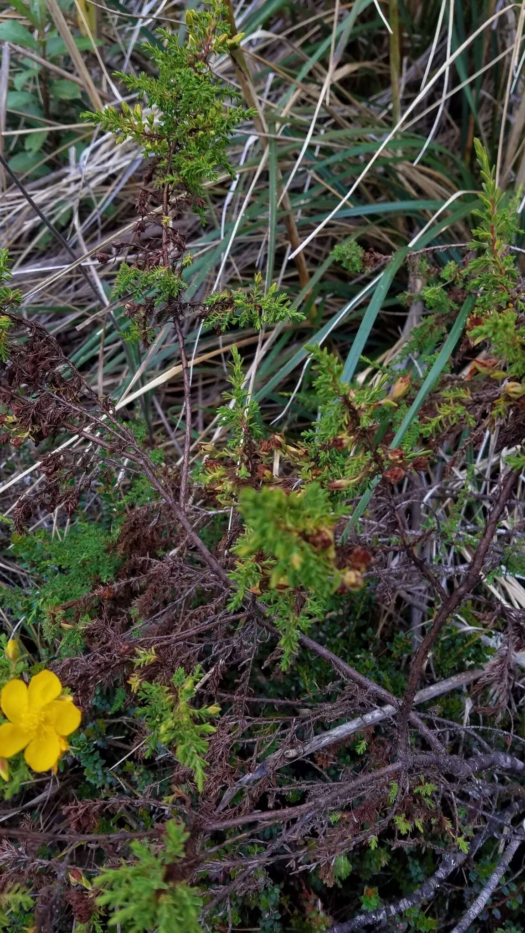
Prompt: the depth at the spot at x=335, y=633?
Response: 54.8 cm

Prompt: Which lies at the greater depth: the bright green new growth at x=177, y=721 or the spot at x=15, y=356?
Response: the spot at x=15, y=356

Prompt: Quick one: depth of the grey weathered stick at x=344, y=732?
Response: 45.3 cm

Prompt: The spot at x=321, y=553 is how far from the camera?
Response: 32.7 cm

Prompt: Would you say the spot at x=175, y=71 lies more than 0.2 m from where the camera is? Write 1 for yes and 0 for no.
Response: 1

